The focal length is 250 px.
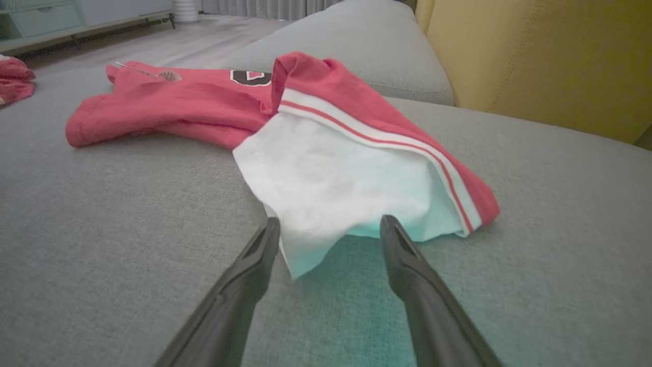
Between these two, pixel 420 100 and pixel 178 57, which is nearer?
pixel 420 100

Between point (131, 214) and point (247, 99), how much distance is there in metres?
0.14

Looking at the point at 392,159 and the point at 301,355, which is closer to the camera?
the point at 301,355

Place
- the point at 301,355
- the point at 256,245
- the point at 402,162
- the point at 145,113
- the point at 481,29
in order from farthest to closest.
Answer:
1. the point at 481,29
2. the point at 145,113
3. the point at 402,162
4. the point at 301,355
5. the point at 256,245

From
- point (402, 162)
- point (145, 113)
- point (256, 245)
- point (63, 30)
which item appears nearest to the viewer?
point (256, 245)

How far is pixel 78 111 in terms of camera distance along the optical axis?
21.1 cm

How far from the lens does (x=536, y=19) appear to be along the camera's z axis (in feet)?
1.20

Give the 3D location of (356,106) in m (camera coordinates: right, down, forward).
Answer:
(0.022, -0.069, 0.178)

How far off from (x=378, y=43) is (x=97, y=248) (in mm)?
737

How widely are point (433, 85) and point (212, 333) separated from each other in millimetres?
606

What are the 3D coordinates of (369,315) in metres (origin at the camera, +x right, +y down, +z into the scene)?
(0.022, 0.056, 0.126)

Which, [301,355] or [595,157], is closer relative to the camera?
[301,355]

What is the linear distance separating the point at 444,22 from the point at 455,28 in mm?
231

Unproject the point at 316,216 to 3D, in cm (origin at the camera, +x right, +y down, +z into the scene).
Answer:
(-0.6, 0.7, 13.6)

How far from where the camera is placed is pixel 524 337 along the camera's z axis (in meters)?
0.12

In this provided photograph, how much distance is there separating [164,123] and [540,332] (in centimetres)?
29.0

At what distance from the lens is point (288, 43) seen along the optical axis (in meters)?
0.63

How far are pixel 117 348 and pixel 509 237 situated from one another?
22.8 centimetres

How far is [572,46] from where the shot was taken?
0.36 metres

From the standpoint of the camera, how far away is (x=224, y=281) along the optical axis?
0.07 meters

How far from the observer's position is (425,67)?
582mm

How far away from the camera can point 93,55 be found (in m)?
1.75

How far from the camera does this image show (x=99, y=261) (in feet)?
0.46
